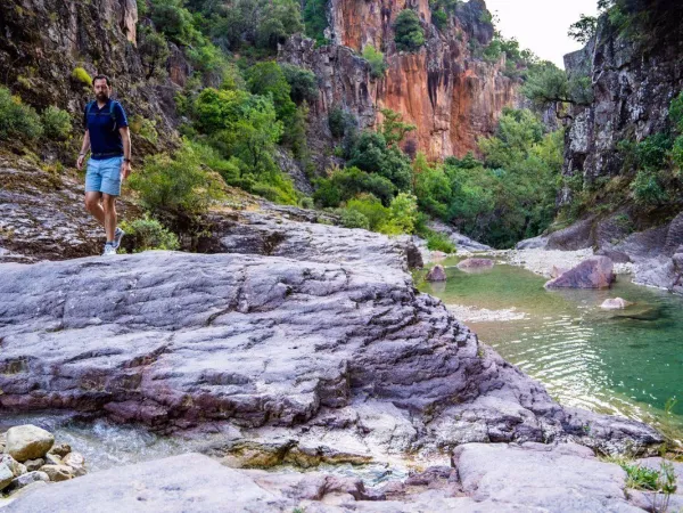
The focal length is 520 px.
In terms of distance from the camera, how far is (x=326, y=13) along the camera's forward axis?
72062 millimetres

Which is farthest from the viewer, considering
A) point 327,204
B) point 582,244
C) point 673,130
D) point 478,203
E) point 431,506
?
point 478,203

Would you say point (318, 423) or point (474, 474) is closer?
point (474, 474)

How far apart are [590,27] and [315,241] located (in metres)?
34.2

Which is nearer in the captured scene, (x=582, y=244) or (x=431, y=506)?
(x=431, y=506)

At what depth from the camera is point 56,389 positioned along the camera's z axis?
485 cm

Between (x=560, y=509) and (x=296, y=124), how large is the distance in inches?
1844

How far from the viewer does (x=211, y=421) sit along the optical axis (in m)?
4.68

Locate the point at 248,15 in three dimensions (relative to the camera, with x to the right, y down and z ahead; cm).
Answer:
(-1012, -2626, 5647)

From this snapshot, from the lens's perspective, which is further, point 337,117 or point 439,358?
point 337,117

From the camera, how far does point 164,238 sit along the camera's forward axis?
9.94 metres

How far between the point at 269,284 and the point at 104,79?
3.42 metres

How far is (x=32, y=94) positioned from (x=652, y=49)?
28.6 metres

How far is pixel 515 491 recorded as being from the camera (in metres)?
3.17

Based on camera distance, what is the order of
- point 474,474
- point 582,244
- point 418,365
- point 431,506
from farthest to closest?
point 582,244
point 418,365
point 474,474
point 431,506

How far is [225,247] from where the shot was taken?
38.2ft

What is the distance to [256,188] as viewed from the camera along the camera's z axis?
1048 inches

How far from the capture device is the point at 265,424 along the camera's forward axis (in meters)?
4.65

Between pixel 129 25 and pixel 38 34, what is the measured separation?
49.6 ft

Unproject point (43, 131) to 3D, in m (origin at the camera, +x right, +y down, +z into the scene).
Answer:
(-7.15, -2.99, 12.44)

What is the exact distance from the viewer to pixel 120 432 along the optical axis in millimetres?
4547

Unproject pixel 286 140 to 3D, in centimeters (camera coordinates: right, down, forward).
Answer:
(-506, -1059, 4747)

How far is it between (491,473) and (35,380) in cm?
416
